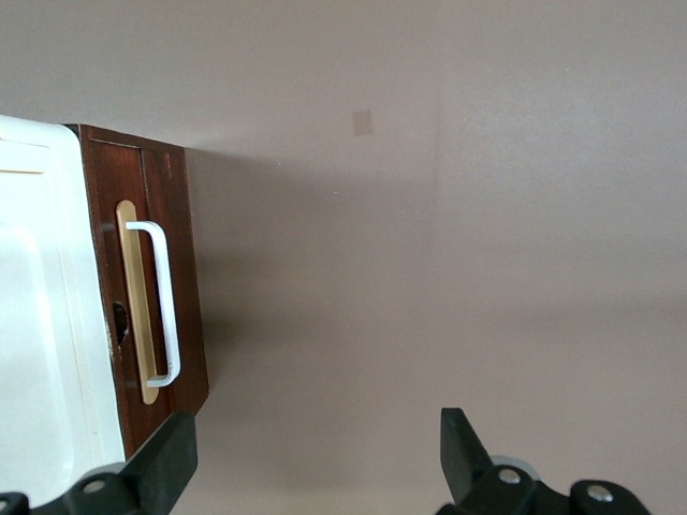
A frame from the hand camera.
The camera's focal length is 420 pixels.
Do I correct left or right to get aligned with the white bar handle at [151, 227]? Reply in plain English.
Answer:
The white bar handle at [151, 227] is positioned to the gripper's left.
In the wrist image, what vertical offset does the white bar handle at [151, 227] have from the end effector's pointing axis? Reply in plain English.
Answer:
In the tool frame, the up-or-down offset from the tool line to the white bar handle at [151, 227] is 5 cm up.
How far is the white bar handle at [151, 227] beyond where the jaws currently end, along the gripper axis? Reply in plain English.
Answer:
Along the tool axis, the white bar handle at [151, 227] sits beyond the tool tip by 24 cm.
